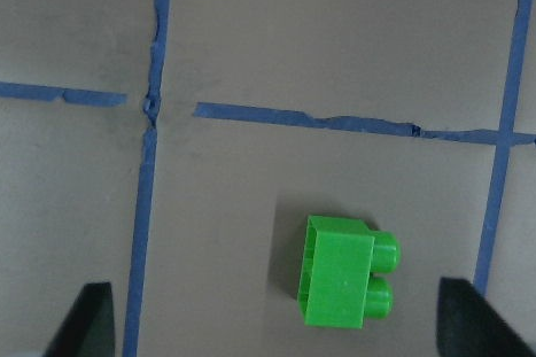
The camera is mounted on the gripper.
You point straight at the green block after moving 5.5 centimetres to the right and 8.5 centimetres down.
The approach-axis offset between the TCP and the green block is 17.1 centimetres.
